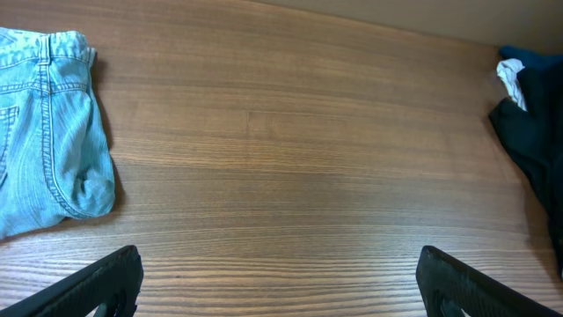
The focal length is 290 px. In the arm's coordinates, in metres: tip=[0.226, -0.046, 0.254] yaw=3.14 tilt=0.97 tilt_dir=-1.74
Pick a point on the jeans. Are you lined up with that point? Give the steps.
Jeans: pixel (57, 184)
Going straight down, the gripper lands at: (227, 297)
Offset right in the picture ≈ -0.183 m
Offset up in the picture ≈ 0.098 m
Picture right, in the arm's axes = (cos(yaw), sin(yaw)) = (cos(3.14), sin(3.14)) = (-1.000, 0.002)
Picture up, in the arm's axes = (-sin(yaw), cos(yaw)) = (-0.002, -1.000)
Move = offset right · picture right + offset up · picture up = -0.183 · (-1.000, 0.002) + 0.098 · (-0.002, -1.000) = (0.183, -0.098) m
New position = tip + move = (0.226, -0.046) + (0.183, -0.098) = (0.409, -0.144) m
Distance to move = √(0.183² + (-0.098)²) = 0.208 m
Lined up (within 0.02 m)? 0.208 ≥ 0.02, so no
